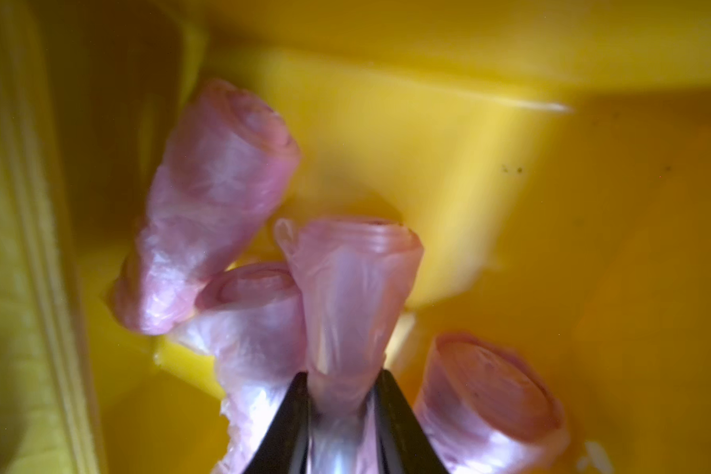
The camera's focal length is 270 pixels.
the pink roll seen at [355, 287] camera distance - 7.4 centimetres
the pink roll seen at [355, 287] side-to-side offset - 0.5 centimetres right
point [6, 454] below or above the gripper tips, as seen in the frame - below
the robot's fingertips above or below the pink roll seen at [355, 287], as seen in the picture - below
